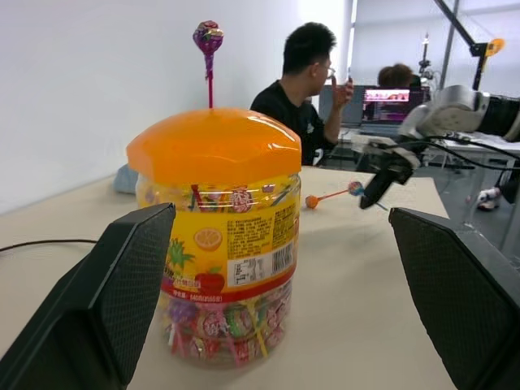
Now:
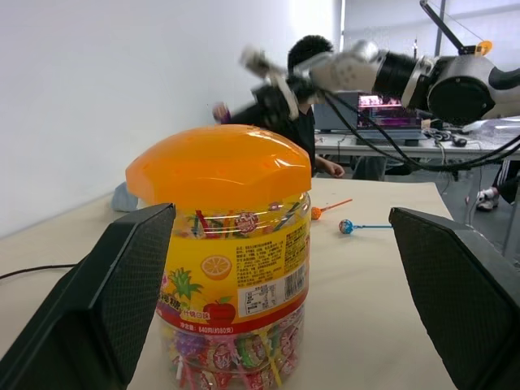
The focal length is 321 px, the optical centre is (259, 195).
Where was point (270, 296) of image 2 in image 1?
[258, 270]
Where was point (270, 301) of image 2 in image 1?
[258, 273]
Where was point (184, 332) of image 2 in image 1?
[177, 300]
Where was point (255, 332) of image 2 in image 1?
[243, 303]
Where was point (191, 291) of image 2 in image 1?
[184, 260]
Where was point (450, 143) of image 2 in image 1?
[453, 141]
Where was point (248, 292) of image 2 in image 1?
[237, 264]
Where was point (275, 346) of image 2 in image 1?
[262, 318]
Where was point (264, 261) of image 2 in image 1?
[253, 235]
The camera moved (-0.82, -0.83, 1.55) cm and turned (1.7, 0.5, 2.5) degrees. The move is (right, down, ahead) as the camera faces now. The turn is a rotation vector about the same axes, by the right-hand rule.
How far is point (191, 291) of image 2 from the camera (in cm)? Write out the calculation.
In image 1: (184, 260)
Lens distortion: small
Without the rotation = (184, 260) rotated by (-1.7, -0.5, -2.5) degrees = (184, 273)
Shift in y = 273 - 291 = -18 px
Pixels from centre = 273 - 195 = 78 px
Depth = (focal length * move down - pixels from centre * move ahead) / shift = (321 * (-0.83) - 78 * 1.55) / (-18) = (-266.43 - 120.9) / (-18) = -387.33 / (-18) = 21.5 cm
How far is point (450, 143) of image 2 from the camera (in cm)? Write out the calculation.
In image 1: (453, 141)
Lens distortion: small
Without the rotation = (453, 141) rotated by (-1.7, -0.5, -2.5) degrees = (446, 143)
Shift in x = 446 - 450 = -4 px, too small to triangulate
Depth ~ 157.5 cm
